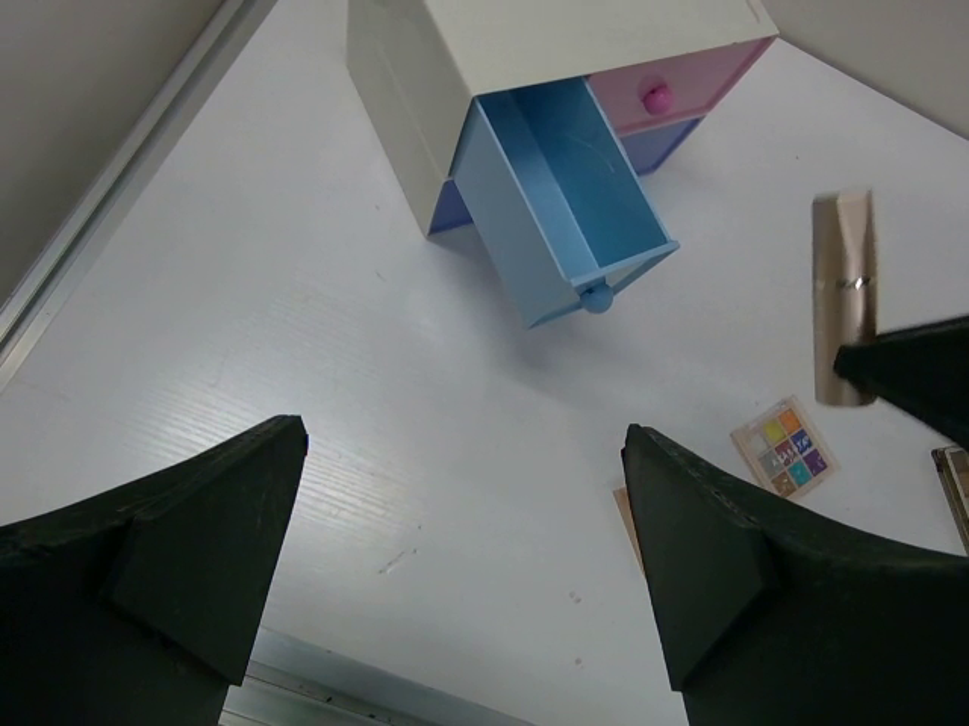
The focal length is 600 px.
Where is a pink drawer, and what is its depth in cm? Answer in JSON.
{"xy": [663, 91], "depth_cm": 39.2}
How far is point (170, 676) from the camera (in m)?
0.090
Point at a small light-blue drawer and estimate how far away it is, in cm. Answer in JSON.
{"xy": [563, 215], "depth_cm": 38.3}
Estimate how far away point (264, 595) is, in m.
0.128
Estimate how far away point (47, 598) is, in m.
0.064
